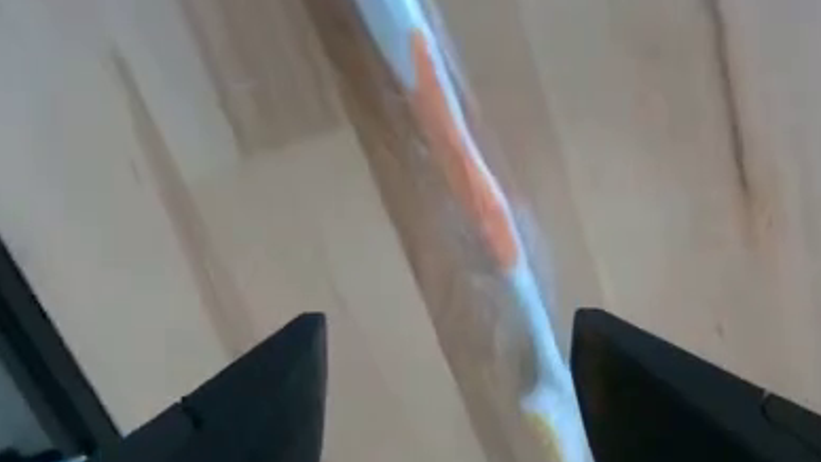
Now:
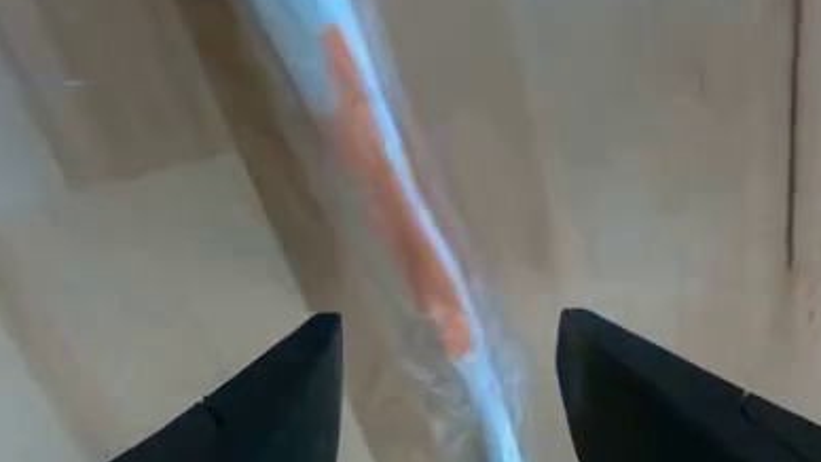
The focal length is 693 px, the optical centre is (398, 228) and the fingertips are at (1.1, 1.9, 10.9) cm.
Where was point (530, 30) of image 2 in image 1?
[541, 24]
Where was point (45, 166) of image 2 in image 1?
[229, 143]
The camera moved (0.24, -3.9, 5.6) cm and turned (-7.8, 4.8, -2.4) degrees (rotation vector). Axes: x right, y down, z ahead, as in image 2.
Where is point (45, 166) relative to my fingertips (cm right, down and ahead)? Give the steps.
Same point in image 1: (229, 143)
Lens distortion: small
With the camera's turn undone = (229, 143) rotated by (7.8, -4.8, 2.4) degrees = (166, 33)
Parallax in y = 33 - 166 = -133 px
Pixels from centre = 33 - 228 = -195 px
Depth = (focal length * move down - pixels from centre * move ahead) / parallax = (693 * (-3.9) - (-195) * 5.6) / (-133) = (-2702.7 - (-1092)) / (-133) = -1610.7 / (-133) = 12.1 cm
Right of the camera = (x - centre x) * depth / focal length = (45 - 398) * 12.1 / 693 = -6.2 cm
Down from the camera = (y - centre y) * depth / focal length = (166 - 228) * 12.1 / 693 = -1.1 cm
From the fingertips = (right, down, depth) - fingertips = (-6.2, -1.1, 12.1) - (1.1, 1.9, 10.9) = (-7.3, -3.0, 1.2) cm
If I closed now, would that point be between the fingertips? no
